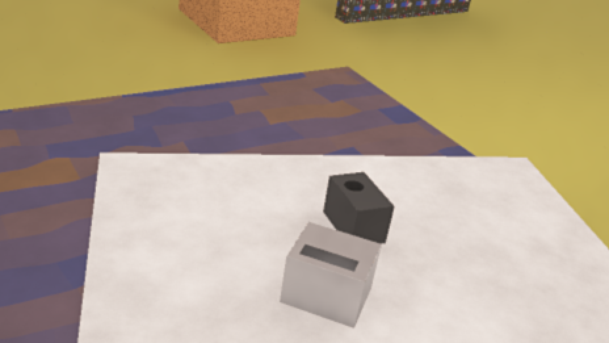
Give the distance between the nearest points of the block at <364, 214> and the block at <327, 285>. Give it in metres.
0.05

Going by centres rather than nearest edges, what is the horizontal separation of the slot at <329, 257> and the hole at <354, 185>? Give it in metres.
0.13

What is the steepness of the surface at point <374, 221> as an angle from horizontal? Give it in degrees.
90

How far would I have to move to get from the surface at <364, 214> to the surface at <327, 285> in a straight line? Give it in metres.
0.11

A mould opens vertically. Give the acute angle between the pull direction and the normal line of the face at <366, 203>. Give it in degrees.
2

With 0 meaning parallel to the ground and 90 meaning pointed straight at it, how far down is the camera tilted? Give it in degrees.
31

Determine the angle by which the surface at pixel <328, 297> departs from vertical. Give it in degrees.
0

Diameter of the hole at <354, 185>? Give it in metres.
0.02

